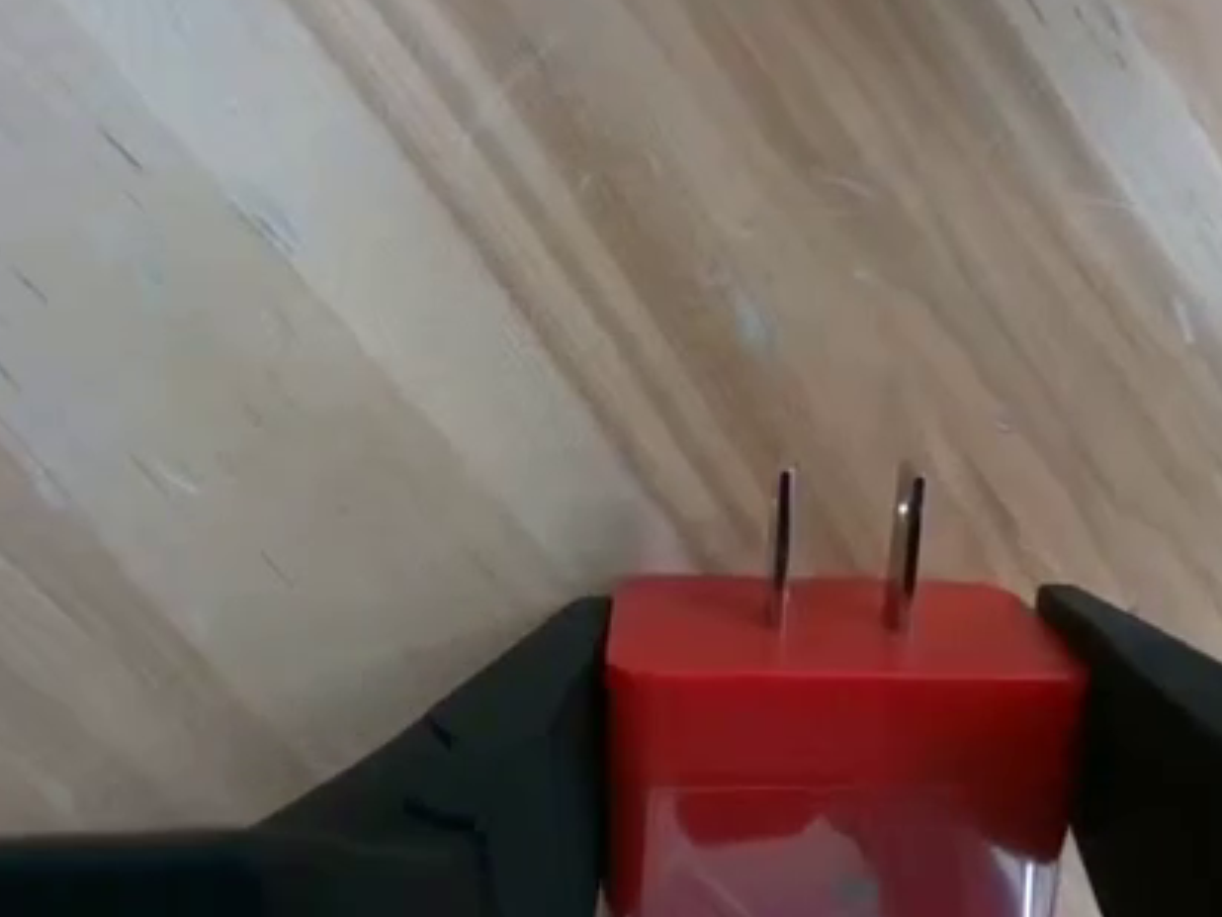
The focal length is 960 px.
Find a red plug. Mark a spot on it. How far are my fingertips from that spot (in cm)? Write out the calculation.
Where the fingertips would meet: pixel (847, 627), depth ≈ 10.9 cm
Red plug: pixel (843, 731), depth ≈ 8.1 cm
Ahead = object depth - fingertip depth = 8.1 - 10.9 = -2.8 cm
Right of the fingertips ≈ -0.3 cm
Down from the fingertips ≈ 0.4 cm
Distance = sqrt(ahead^2 + right^2 + down^2) = sqrt((-2.8)^2 + (-0.3)^2 + 0.4^2) = 2.8 cm
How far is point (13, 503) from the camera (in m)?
0.096
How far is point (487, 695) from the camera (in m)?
0.078
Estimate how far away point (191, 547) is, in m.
0.100
